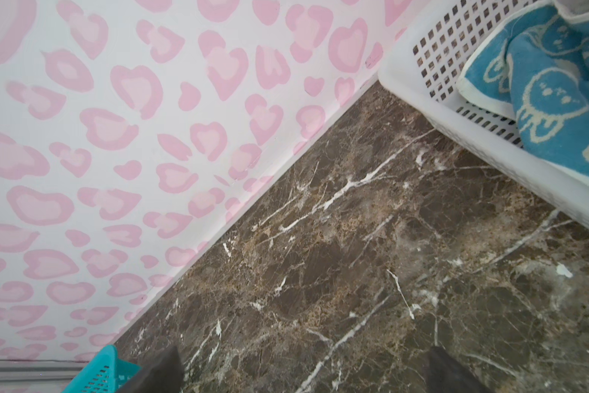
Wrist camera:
Getting the blue towel at pixel column 574, row 75 to the white basket at pixel column 424, row 64 means moving it which way on screen, right or left?
Options: right | left
left
If the gripper travels 10 centimeters the way it's pointing, do its fingertips stop short of the point level with the blue towel at pixel column 574, row 75?
Options: No | Yes
Yes
